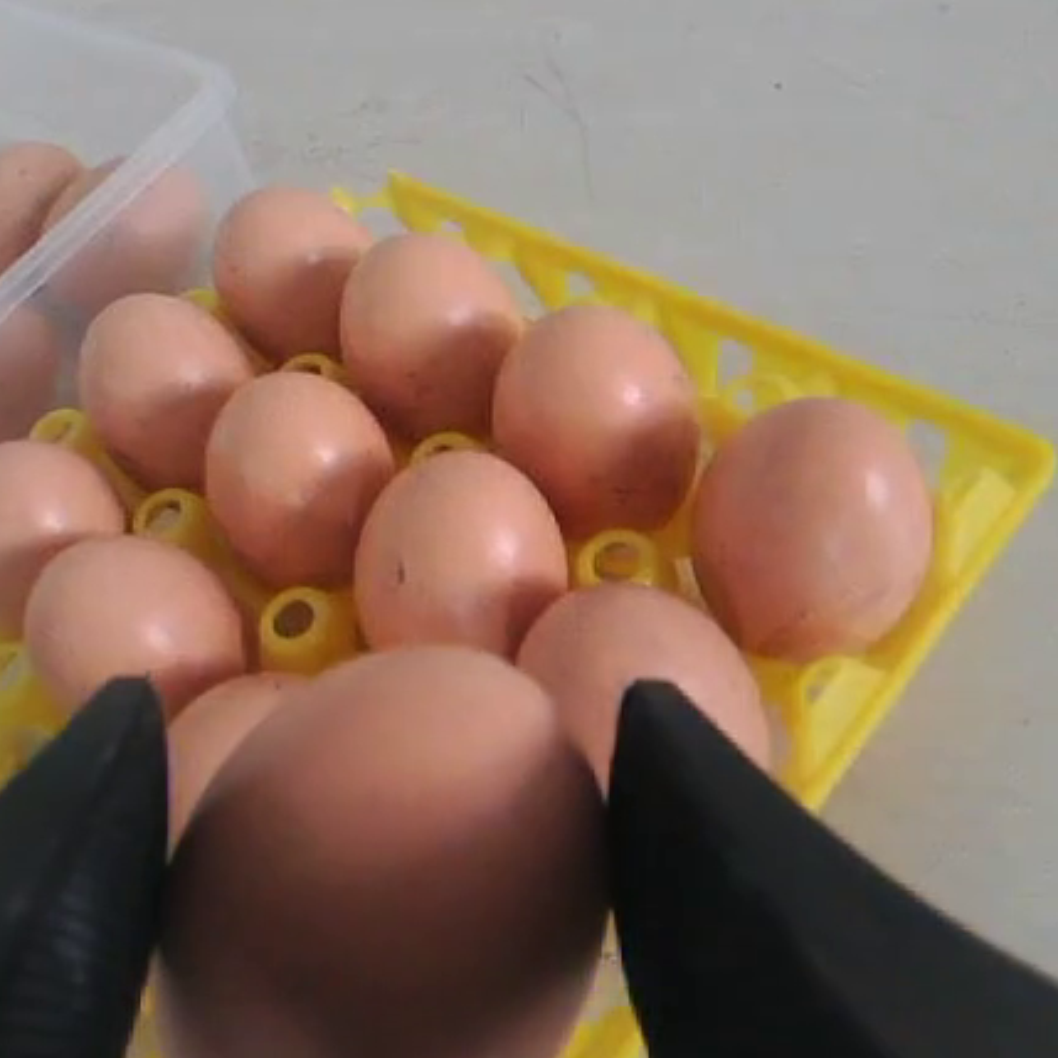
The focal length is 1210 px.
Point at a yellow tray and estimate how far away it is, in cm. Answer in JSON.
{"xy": [990, 469], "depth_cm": 24.1}
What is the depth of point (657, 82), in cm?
40.1
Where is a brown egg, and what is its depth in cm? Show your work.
Pixel: (388, 889)
Edges: (173, 866), (602, 866)
Size in the image = 602 − 173 = 429 px
Physical size ≈ 3.9 cm
Depth = focal length × physical size ÷ size in the image = 1210 × 3.9 ÷ 429 = 11.0 cm
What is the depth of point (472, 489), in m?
0.226
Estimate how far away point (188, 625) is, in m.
0.243
